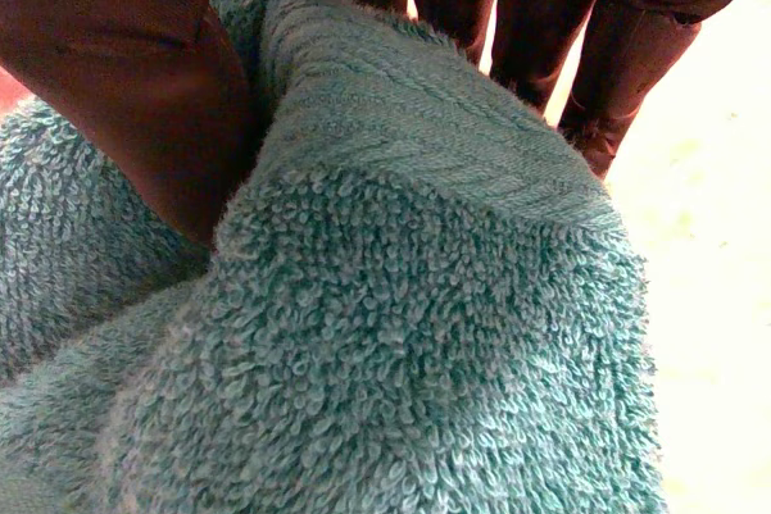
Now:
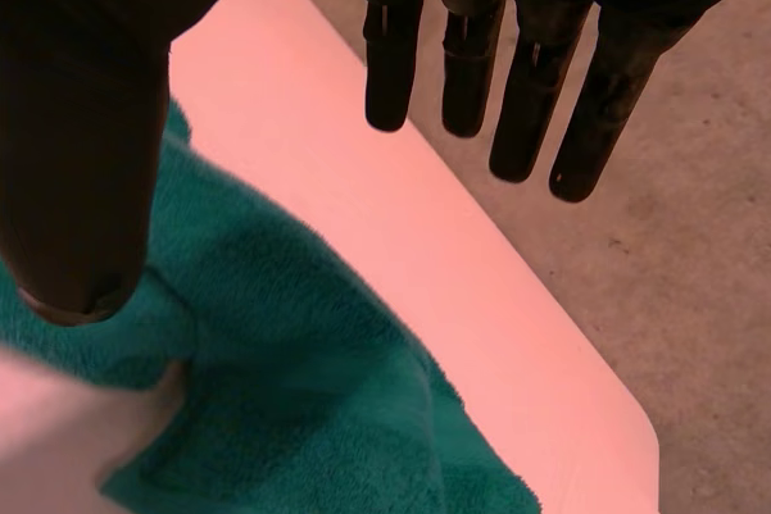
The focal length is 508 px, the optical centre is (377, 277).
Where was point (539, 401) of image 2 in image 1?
out of view
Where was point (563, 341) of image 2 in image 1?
out of view
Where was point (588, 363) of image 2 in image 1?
out of view
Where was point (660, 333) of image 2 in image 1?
out of view
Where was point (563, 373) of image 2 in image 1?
out of view
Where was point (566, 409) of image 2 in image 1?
out of view
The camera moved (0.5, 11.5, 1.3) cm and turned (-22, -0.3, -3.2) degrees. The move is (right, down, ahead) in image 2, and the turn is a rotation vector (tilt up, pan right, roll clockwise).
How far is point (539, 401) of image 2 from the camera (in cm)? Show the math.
Match in image 1: out of view, so can't triangulate
Depth by eye ≈ 48.7 cm
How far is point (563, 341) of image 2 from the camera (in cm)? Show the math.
Match in image 1: out of view, so can't triangulate
Depth by eye ≈ 62.2 cm
